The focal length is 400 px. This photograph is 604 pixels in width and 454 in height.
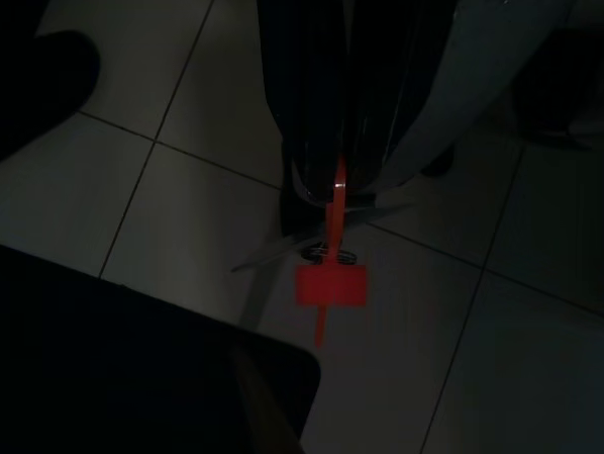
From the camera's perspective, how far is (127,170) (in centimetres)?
67.3

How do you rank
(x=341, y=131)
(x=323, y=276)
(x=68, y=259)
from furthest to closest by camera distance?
(x=68, y=259) > (x=323, y=276) > (x=341, y=131)

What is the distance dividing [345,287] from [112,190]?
65.9 cm

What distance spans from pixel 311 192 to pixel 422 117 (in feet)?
0.096

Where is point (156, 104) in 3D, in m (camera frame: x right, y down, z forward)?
(-0.247, -0.206, 0.682)

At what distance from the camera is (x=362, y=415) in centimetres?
69.4

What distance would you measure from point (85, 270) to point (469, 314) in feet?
2.196

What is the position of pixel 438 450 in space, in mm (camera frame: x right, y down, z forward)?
(247, 403, 706)

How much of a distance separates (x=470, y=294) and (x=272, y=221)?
37.8 cm

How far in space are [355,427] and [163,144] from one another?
59.1 cm

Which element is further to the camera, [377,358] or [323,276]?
[377,358]

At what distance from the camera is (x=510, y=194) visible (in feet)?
2.393

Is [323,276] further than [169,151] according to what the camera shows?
No

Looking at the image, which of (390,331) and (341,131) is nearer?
(341,131)

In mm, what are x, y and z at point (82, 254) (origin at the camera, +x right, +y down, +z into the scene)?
(-366, 46, 662)

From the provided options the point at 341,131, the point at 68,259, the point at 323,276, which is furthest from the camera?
the point at 68,259

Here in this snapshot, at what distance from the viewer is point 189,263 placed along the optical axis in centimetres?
67.4

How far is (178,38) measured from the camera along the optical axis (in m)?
0.690

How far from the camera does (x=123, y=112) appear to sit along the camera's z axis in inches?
26.67

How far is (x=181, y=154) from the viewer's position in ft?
2.231

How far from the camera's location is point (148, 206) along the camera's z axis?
67.3 cm

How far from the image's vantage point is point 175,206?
0.676 m

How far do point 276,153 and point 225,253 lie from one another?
0.628ft
